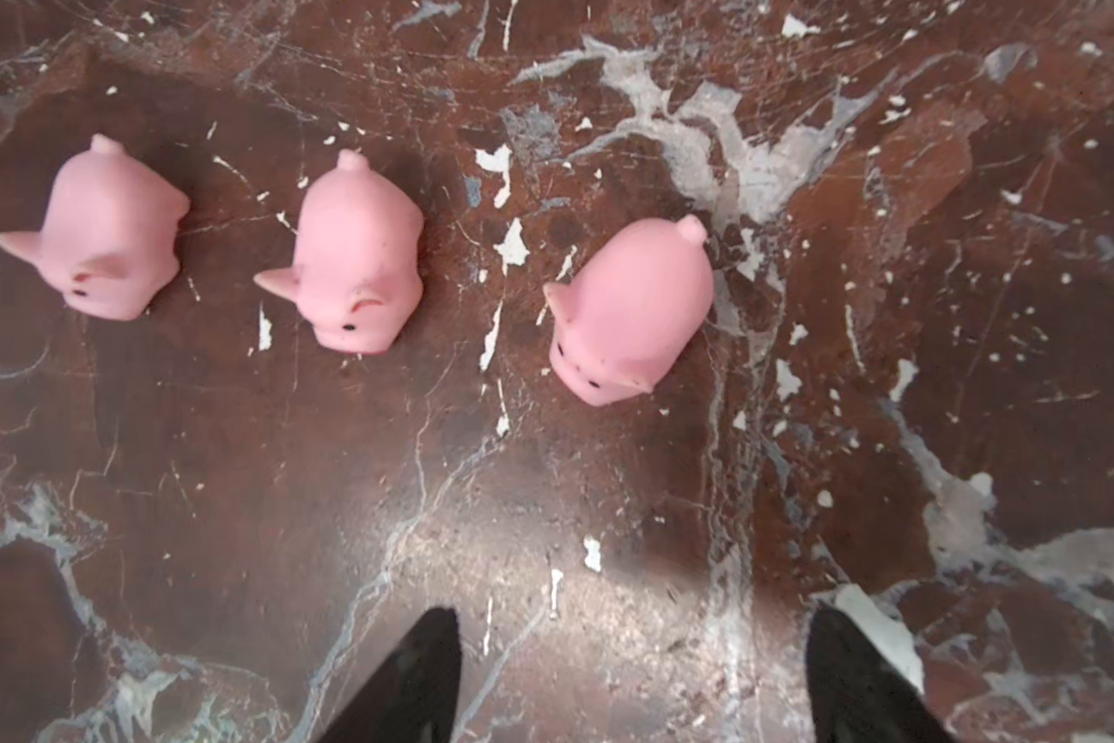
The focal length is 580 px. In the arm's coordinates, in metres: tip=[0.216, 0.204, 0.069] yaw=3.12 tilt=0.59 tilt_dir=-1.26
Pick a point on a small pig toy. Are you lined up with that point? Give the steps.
Small pig toy: at (633, 306)
Going straight down, the gripper lands at: (669, 527)
Offset right in the image ≈ -0.004 m
Offset up in the image ≈ 0.054 m
Image right, in the arm's axes = (cos(yaw), sin(yaw)) = (cos(3.12), sin(3.12)) = (-1.000, 0.022)
Image up, in the arm's axes = (-sin(yaw), cos(yaw)) = (-0.022, -1.000)
Move = offset right · image right + offset up · image up = -0.004 · (-1.000, 0.022) + 0.054 · (-0.022, -1.000) = (0.003, -0.054) m
Goal = tip + move = (0.216, 0.204) + (0.003, -0.054) = (0.219, 0.150) m
Distance to move = √(0.003² + (-0.054)²) = 0.054 m
Lined up (within 0.02 m)? 0.054 ≥ 0.02, so no
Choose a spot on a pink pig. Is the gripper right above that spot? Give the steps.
Pink pig: at (100, 248)
Going straight down, the gripper lands at: (669, 527)
Offset right in the image ≈ -0.158 m
Offset up in the image ≈ 0.073 m
Image right, in the arm's axes = (cos(yaw), sin(yaw)) = (cos(3.12), sin(3.12)) = (-1.000, 0.022)
Image up, in the arm's axes = (-sin(yaw), cos(yaw)) = (-0.022, -1.000)
Move = offset right · image right + offset up · image up = -0.158 · (-1.000, 0.022) + 0.073 · (-0.022, -1.000) = (0.156, -0.076) m
Goal = tip + move = (0.216, 0.204) + (0.156, -0.076) = (0.372, 0.128) m
Distance to move = √(0.156² + (-0.076)²) = 0.174 m
Lined up (within 0.02 m)? 0.174 ≥ 0.02, so no
